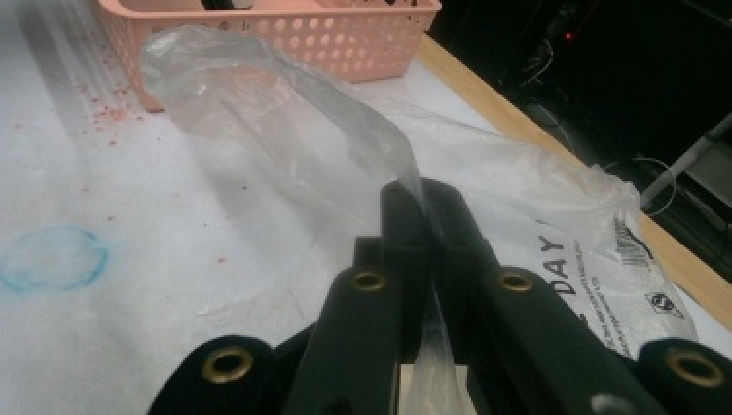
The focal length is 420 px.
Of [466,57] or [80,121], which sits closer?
[80,121]

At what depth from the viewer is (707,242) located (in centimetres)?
156.7

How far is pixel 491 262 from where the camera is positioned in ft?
0.265

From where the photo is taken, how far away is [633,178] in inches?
61.33

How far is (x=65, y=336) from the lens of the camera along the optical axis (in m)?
0.215

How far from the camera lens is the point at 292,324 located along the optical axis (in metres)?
0.246

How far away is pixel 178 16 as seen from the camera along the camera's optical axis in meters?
0.280

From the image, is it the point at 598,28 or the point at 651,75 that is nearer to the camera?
the point at 651,75

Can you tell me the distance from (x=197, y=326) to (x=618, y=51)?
6.207ft

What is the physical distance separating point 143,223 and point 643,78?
5.887 feet

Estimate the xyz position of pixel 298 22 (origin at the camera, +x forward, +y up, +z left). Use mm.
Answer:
(336, 147, 53)

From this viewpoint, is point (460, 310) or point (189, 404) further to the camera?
point (460, 310)

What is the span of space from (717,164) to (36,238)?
1.713 m

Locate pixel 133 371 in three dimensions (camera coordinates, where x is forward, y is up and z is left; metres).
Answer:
(0.212, -0.081, 0.114)

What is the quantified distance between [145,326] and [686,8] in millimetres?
1081

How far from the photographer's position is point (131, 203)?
0.275 metres

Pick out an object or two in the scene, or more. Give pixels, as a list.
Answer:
- clear plastic bag (263, 94)

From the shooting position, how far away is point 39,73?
330 mm
